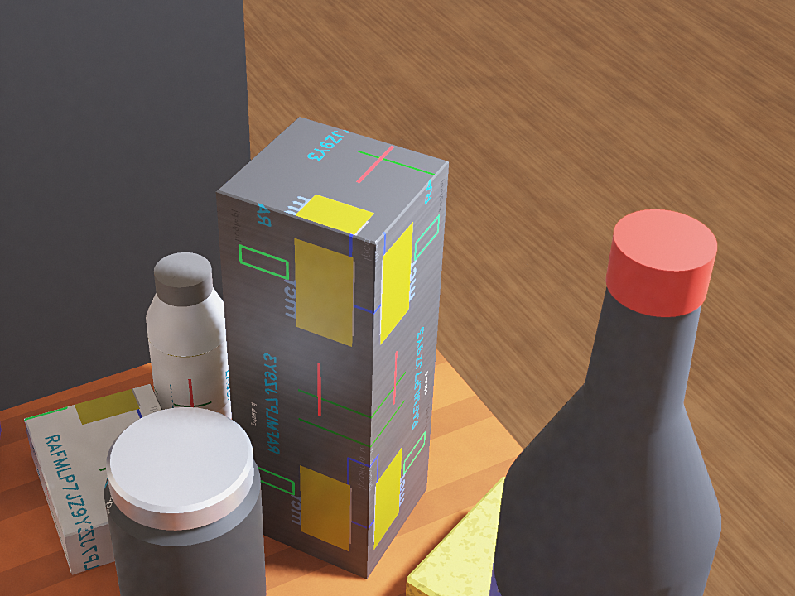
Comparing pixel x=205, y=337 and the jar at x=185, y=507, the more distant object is pixel x=205, y=337.
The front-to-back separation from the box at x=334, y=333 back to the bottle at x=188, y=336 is 122 mm.
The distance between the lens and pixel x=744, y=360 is 1998 mm.
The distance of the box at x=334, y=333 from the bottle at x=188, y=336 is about 147 mm.
